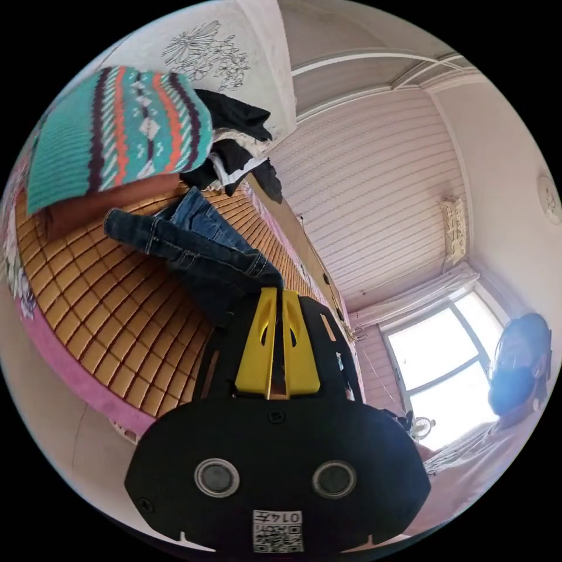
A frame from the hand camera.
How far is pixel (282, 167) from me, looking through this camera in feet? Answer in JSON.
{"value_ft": 5.2}
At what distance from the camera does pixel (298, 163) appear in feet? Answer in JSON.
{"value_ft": 5.0}
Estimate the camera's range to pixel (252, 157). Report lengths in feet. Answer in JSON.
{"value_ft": 1.5}
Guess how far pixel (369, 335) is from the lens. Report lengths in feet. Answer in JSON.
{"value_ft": 8.0}
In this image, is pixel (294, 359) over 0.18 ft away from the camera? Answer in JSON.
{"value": true}
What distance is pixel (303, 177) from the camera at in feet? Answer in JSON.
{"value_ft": 5.4}
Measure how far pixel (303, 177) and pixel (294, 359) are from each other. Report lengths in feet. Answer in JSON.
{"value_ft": 6.7}
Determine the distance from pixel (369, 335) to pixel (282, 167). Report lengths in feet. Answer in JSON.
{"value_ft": 8.9}
